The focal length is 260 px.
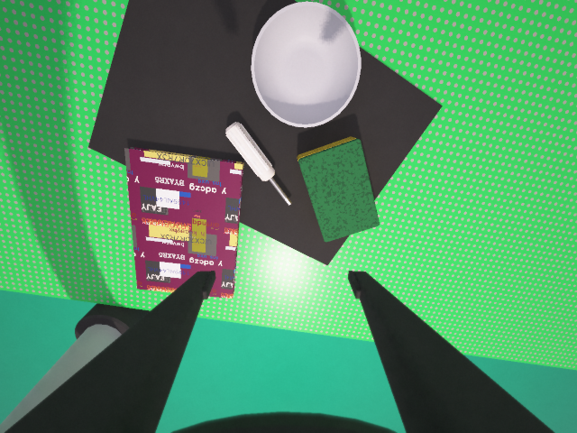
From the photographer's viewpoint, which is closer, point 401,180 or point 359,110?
point 359,110

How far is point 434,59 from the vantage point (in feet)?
0.921

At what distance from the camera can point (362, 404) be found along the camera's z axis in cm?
153.8

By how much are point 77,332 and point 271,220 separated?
343mm

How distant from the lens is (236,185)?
0.313m

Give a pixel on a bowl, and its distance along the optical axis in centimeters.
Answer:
[306,64], 27.5 centimeters

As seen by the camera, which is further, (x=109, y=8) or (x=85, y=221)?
(x=85, y=221)

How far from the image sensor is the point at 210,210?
1.064 ft

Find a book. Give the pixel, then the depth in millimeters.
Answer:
(183,218), 328 millimeters

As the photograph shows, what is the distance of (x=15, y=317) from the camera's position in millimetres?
1253

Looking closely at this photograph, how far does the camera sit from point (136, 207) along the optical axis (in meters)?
0.321

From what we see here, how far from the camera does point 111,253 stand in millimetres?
362

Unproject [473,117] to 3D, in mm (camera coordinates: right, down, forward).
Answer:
(220, -117, 303)

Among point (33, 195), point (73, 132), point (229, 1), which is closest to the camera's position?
point (229, 1)

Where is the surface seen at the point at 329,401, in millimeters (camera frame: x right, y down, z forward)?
(245, 1104, 1524)

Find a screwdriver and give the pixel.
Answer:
(253, 155)

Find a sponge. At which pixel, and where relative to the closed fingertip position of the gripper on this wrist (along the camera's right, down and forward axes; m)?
(339, 188), offset (0.062, -0.064, 0.153)

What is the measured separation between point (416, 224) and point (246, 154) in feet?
0.811

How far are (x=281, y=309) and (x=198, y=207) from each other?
8.08 inches

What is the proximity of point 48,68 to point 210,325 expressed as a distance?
124.6 cm

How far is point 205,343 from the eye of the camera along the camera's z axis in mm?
1337
